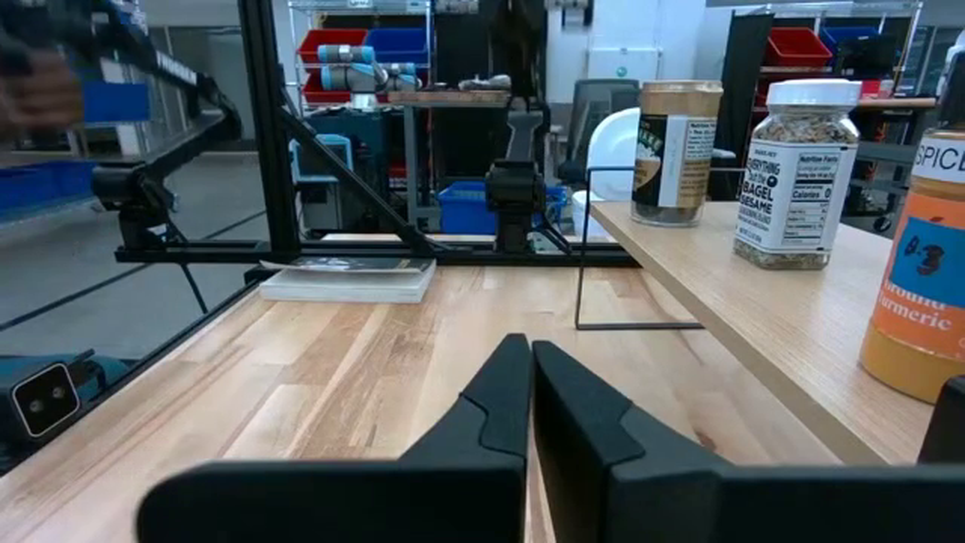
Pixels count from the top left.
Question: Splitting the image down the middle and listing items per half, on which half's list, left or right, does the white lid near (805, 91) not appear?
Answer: left

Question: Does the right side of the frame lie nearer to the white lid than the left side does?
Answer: yes

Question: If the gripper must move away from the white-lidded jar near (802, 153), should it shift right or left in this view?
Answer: left

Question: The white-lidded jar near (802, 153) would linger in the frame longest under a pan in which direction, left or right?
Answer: right

